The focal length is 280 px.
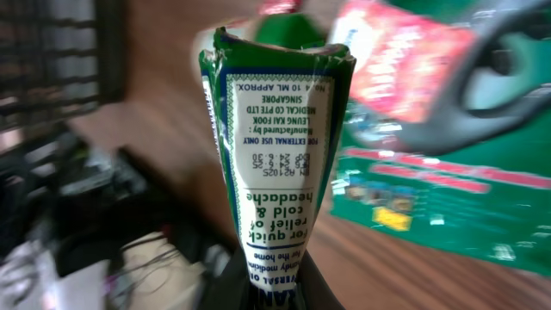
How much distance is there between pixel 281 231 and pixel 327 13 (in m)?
0.202

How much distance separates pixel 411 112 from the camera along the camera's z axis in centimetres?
18.5

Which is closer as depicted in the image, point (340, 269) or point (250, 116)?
point (250, 116)

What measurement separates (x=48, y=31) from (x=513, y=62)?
45.4 centimetres

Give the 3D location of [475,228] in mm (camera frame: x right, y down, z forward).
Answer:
(132, 48, 179)

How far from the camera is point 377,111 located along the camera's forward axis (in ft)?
0.649

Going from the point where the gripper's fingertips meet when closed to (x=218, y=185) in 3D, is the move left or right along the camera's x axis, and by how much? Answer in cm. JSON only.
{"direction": "left", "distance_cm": 6.8}

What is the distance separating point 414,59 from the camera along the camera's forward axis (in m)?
0.177

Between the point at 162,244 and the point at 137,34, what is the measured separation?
29.3cm

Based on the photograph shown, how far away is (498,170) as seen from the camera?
165mm

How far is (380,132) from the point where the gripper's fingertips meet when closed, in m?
0.140

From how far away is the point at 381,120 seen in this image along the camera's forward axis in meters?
0.197

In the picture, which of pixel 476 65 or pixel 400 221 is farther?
pixel 400 221

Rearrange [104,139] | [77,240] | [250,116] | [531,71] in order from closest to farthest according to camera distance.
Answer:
[250,116], [531,71], [77,240], [104,139]

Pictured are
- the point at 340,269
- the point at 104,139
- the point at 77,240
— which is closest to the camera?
the point at 340,269

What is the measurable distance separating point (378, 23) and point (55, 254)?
0.353 meters

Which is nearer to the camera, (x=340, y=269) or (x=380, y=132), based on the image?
(x=380, y=132)

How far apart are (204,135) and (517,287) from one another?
314mm

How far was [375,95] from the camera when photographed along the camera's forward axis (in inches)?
7.71

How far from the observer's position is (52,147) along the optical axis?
283 millimetres

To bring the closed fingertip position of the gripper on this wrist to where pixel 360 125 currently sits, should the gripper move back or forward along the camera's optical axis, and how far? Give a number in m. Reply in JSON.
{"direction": "forward", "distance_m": 0.113}

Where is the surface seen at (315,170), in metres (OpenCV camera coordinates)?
(0.010, 0.004, 0.067)

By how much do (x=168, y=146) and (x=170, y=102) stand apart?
0.066 metres

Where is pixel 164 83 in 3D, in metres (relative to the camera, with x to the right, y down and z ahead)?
(-0.144, -0.094, 0.371)

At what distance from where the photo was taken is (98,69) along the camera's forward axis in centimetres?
39.6

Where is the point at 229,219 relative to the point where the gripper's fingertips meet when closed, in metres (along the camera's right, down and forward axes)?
(-0.054, 0.047, 0.256)

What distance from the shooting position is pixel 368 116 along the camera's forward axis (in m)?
0.202
